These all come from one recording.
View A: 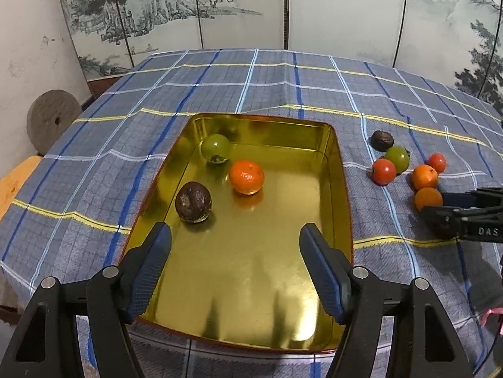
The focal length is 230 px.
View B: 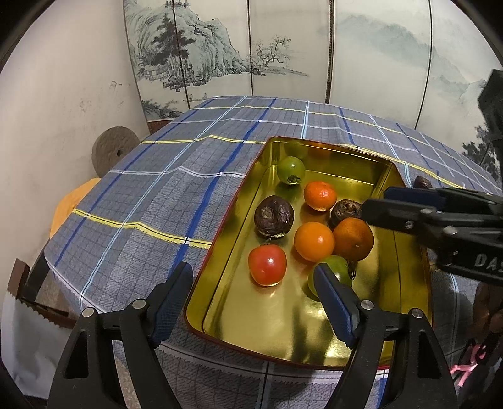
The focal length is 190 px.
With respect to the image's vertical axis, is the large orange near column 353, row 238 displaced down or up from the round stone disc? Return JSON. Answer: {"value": "down"}
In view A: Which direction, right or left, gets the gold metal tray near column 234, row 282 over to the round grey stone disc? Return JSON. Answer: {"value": "left"}
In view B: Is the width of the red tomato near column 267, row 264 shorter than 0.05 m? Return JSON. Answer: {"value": true}
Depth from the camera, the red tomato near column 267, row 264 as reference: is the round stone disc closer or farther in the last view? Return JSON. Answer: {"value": "farther"}
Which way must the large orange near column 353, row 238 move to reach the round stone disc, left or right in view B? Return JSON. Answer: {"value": "left"}
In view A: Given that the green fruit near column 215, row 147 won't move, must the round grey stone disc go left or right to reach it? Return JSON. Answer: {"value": "right"}
